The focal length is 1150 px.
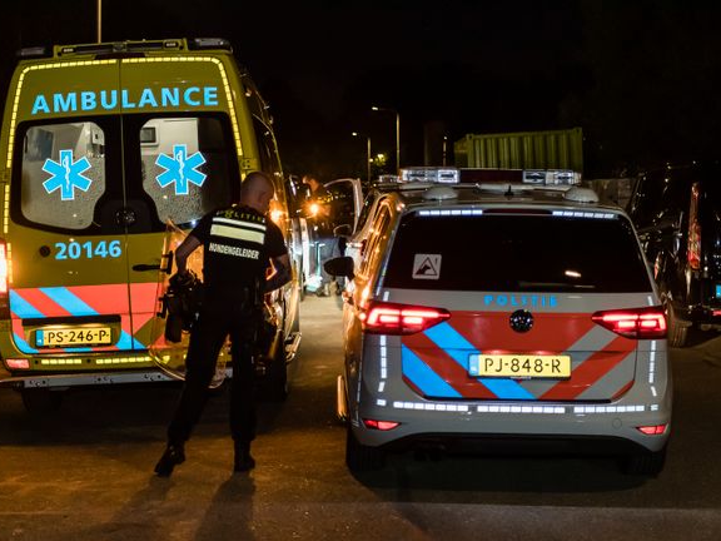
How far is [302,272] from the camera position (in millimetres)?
12874

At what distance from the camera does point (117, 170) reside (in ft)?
26.9

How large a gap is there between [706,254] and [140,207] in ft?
20.2

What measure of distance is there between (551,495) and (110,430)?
11.2 feet

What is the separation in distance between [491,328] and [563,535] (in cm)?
112

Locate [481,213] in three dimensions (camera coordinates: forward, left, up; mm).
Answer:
(6246, -655, 309)

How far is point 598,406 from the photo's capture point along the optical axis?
605 centimetres

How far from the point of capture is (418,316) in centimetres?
603

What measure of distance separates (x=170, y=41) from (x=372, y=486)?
3.72 m

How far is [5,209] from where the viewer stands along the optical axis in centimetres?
812

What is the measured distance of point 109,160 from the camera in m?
8.22

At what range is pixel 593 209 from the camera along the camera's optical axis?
20.6 ft

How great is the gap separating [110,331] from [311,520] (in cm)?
291

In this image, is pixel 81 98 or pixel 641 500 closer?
pixel 641 500

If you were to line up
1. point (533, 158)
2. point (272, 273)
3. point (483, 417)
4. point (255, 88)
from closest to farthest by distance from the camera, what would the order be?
1. point (483, 417)
2. point (272, 273)
3. point (255, 88)
4. point (533, 158)

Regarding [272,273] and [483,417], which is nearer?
[483,417]

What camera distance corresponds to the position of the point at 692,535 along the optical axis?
5.60 metres

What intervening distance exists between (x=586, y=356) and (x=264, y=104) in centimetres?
526

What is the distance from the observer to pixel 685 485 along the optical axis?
6.61m

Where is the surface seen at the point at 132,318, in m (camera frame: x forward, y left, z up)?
(8.12, 1.62, -0.34)

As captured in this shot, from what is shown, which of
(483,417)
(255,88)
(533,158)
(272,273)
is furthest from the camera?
(533,158)

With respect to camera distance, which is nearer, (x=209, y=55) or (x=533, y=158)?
(x=209, y=55)

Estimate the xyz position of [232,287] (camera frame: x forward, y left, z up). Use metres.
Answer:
(6.74, 0.75, -0.10)
